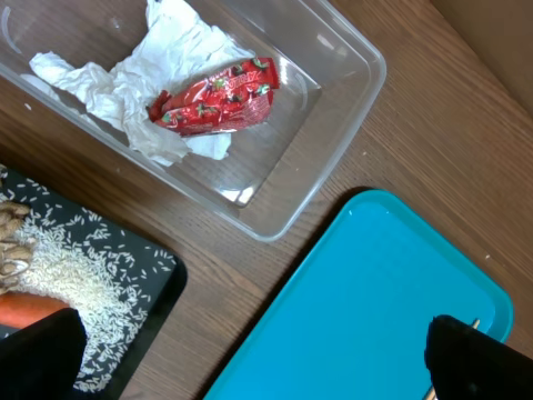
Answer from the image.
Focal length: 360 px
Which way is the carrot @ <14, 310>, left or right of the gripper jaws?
Looks like left.
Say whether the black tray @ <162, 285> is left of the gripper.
Yes
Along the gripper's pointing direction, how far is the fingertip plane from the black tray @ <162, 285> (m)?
Approximately 0.222 metres.
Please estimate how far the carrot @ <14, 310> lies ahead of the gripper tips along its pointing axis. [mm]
173 millimetres forward.
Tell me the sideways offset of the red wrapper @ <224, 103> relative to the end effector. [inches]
Maybe 1.1 inches left.
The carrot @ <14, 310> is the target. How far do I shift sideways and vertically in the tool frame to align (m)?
Move 0.217 metres left and 0.157 metres down.
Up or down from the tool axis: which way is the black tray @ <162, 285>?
It's down in the gripper's frame.
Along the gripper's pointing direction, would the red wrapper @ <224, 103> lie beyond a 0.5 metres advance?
No
